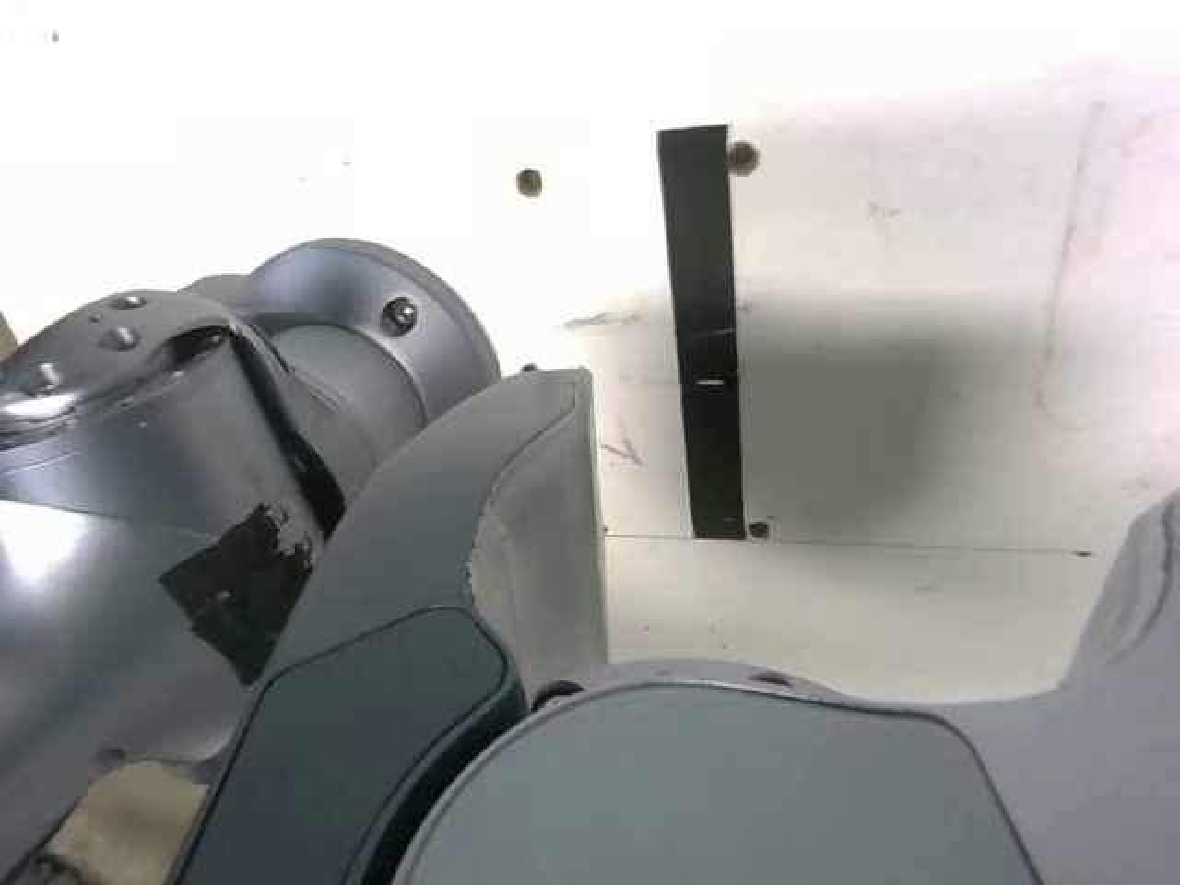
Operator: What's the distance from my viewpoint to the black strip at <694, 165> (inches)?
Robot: 8.2
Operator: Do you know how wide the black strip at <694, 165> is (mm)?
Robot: 19
